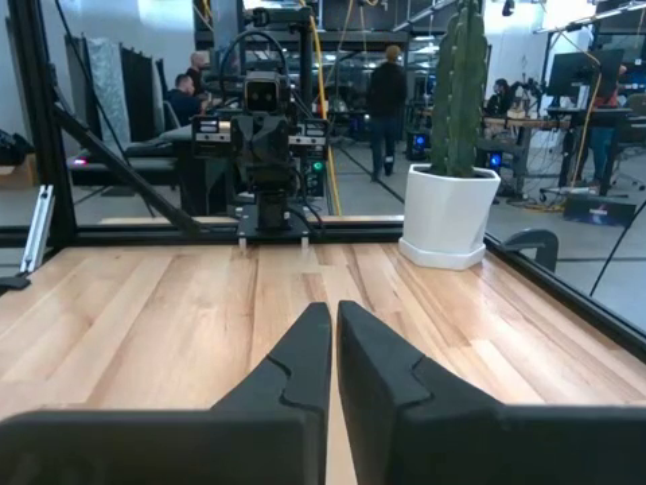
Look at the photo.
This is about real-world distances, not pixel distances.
For the log: distance between point (427, 385) and point (228, 297)?
51.9 cm

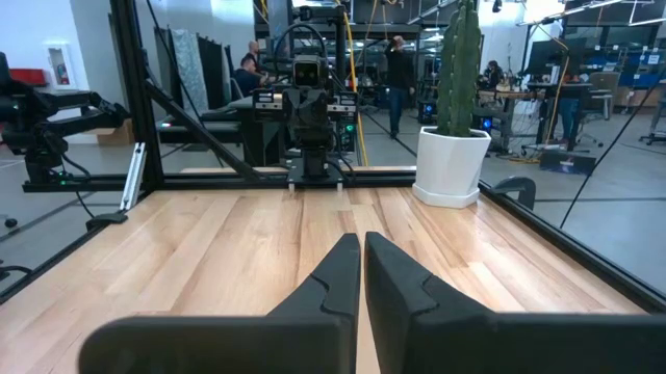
For the log: distance between point (645, 205) and point (413, 59)?
370.7 cm

